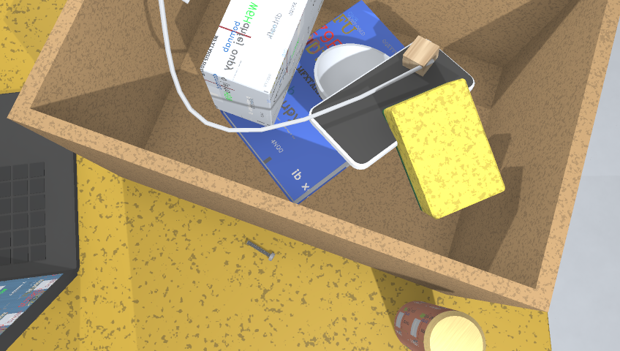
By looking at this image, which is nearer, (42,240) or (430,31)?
(42,240)

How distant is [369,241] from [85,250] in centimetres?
36.6

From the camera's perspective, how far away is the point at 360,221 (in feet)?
1.773

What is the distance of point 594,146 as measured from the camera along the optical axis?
1482 millimetres

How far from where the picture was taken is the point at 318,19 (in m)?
0.590

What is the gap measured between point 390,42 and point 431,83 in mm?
91

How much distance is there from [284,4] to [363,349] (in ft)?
1.205

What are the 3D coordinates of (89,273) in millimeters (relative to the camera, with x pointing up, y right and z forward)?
(-111, -249, 525)

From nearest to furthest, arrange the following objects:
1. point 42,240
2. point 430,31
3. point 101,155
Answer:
point 101,155, point 42,240, point 430,31

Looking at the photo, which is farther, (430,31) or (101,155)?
(430,31)

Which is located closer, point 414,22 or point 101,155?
point 101,155

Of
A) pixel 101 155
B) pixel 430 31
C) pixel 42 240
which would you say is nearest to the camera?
pixel 101 155

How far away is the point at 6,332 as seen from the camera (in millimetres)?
392

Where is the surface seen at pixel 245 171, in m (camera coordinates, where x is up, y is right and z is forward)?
(0.005, -0.076, 0.549)

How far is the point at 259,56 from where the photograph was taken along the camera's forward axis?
388 millimetres

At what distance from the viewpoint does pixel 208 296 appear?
523mm

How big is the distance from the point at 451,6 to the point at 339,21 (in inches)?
4.84

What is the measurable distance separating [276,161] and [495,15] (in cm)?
28.0

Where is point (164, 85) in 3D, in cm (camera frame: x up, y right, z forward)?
(10.6, -17.0, 54.6)

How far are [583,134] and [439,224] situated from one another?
226mm

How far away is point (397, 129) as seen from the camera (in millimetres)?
378

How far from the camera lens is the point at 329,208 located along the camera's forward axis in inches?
21.37

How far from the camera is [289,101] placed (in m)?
0.476
